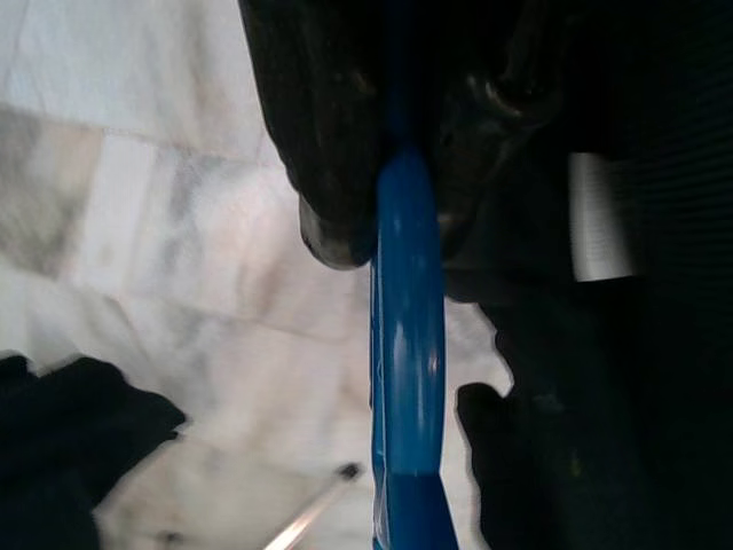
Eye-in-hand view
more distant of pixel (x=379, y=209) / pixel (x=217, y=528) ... pixel (x=217, y=528)
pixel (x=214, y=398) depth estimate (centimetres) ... 88.0
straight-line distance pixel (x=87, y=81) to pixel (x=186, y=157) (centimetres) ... 24.4
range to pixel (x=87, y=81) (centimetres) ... 84.6
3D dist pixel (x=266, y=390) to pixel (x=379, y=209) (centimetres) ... 84.1
